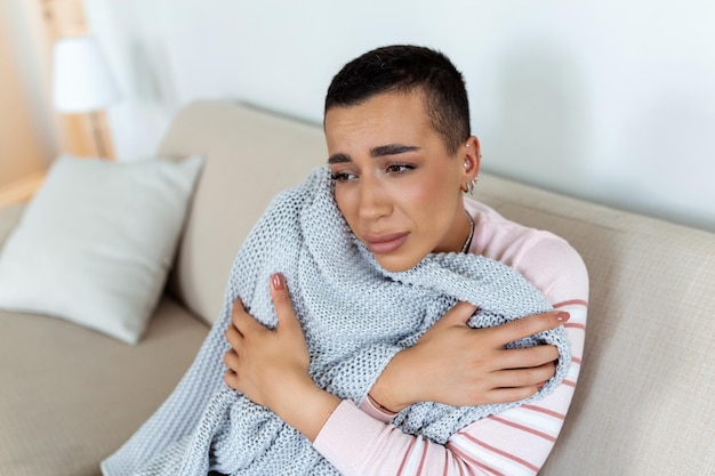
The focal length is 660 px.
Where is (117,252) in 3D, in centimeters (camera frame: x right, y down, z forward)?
(-63, 4, 173)

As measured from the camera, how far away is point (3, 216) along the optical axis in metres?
2.00

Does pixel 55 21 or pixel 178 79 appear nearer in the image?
pixel 178 79

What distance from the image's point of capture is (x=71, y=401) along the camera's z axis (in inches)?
56.5

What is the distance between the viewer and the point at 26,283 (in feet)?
5.65

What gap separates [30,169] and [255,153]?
2680mm

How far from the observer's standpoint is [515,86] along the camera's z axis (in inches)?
49.1

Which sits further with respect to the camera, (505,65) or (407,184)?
(505,65)

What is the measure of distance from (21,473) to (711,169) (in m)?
1.32

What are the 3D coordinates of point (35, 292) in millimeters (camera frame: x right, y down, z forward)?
(-833, 142, 1715)

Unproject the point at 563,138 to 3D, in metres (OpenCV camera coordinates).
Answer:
(0.37, -0.18, 1.20)

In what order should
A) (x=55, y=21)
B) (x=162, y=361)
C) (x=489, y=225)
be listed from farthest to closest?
1. (x=55, y=21)
2. (x=162, y=361)
3. (x=489, y=225)

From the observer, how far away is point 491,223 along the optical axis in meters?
1.01

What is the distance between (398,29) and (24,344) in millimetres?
1171

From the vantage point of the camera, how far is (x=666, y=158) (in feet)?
3.48

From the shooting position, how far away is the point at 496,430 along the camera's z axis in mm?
837

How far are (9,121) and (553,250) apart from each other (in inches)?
139

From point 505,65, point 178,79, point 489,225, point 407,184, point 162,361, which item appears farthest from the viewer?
point 178,79

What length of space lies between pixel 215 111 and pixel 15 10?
2.27m

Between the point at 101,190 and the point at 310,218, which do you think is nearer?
the point at 310,218

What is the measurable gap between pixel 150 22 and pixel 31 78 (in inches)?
64.6

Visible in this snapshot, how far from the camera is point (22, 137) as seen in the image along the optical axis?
3707 millimetres

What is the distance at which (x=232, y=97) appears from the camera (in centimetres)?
215
